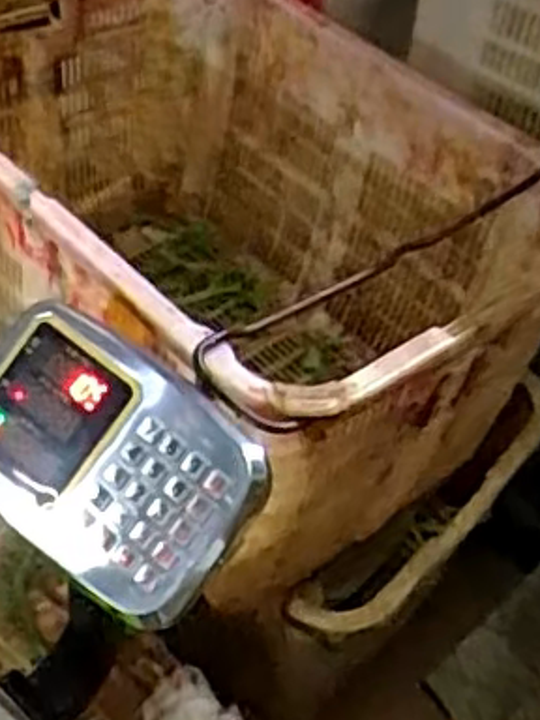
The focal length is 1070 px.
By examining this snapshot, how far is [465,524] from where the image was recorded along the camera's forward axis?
1.174 metres

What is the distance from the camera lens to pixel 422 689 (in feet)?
4.583

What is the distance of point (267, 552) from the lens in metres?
0.957

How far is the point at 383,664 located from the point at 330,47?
0.769 meters

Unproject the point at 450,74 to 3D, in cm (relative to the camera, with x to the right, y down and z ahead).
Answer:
(20.9, -33.4, 128.2)

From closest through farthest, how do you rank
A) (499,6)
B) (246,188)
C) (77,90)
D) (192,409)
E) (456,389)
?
(192,409), (456,389), (499,6), (77,90), (246,188)

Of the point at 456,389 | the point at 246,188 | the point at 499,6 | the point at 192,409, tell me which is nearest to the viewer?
the point at 192,409

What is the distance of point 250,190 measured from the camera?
4.701 feet

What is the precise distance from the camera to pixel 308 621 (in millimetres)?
1050

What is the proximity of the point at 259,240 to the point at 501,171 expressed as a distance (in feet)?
1.215

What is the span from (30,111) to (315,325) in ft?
1.433

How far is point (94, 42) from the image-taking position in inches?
53.78

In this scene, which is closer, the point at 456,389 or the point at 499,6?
the point at 456,389

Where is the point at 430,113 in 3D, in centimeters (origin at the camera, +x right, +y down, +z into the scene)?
(16.5, -25.7, 114.4)

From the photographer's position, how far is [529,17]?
3.740 feet

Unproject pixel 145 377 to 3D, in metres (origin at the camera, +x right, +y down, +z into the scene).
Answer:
(-0.089, 0.013, 0.751)

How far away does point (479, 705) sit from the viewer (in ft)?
4.572

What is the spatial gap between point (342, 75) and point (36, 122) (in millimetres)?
392

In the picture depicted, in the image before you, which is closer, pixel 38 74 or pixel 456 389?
pixel 456 389

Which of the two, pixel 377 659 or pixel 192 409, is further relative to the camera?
pixel 377 659

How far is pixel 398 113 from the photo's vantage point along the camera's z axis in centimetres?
116.6

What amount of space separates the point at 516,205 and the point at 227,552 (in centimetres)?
52.8

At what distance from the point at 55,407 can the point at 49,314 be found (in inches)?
2.79
